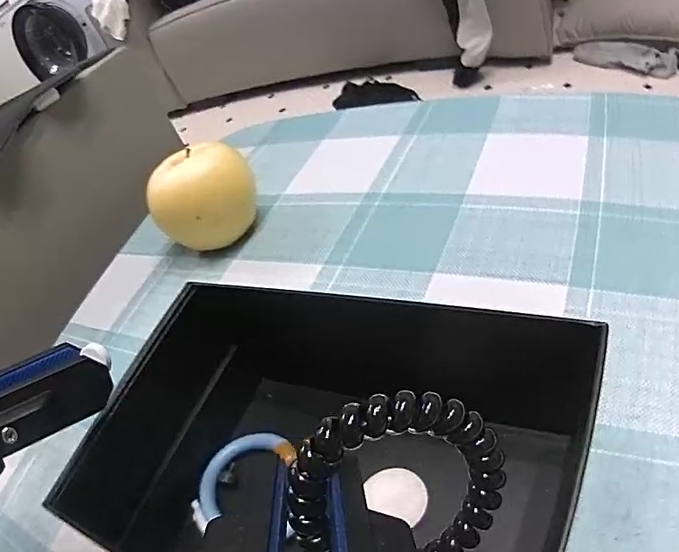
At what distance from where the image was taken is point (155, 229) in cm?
43.3

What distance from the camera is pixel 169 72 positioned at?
5.180ft

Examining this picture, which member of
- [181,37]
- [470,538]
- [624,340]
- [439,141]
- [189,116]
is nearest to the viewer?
[470,538]

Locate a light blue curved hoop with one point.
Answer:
(227, 467)

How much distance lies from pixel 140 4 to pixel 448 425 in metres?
1.73

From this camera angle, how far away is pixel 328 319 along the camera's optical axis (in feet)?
0.67

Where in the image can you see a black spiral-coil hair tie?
[473, 467]

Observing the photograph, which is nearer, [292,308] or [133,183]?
[292,308]

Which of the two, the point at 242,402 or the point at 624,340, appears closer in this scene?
the point at 624,340

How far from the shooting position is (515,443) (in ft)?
0.66

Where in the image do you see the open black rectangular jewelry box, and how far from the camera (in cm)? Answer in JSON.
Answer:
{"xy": [363, 330], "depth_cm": 20.0}

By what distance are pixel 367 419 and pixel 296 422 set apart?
0.434 feet

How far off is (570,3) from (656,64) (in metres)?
0.29

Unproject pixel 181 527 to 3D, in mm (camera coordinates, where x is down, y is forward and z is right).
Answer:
(116, 220, -73)

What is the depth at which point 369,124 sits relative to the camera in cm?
44.1

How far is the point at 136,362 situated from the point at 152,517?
0.07 metres

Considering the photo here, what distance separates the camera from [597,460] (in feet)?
0.61

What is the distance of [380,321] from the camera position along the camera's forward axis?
0.628ft

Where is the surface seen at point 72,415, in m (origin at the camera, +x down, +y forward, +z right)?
(0.041, 0.144, -0.082)

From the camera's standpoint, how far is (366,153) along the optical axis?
1.337 feet
